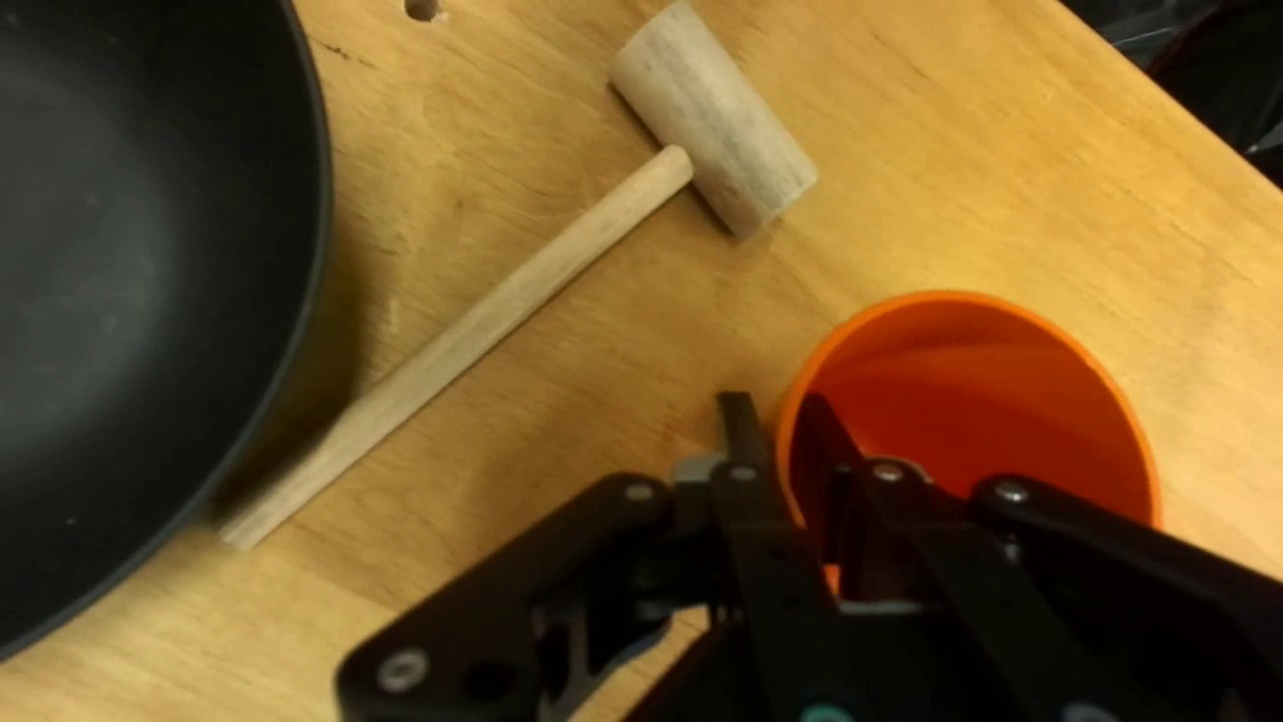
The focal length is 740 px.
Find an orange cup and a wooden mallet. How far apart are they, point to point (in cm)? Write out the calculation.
Orange cup: at (964, 389), depth ~ 19.5 cm
Wooden mallet: at (733, 151), depth ~ 20.0 cm
Difference in the image plane ~ 8.8 cm
Depth difference = 20.0 - 19.5 = 0.5 cm
Straight-line distance = sqrt(difference in the image plane**2 + depth difference**2) = sqrt(8.8**2 + 0.5**2) = 8.8 cm
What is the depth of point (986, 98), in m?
0.265
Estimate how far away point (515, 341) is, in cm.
20.3
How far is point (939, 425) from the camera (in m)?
0.205
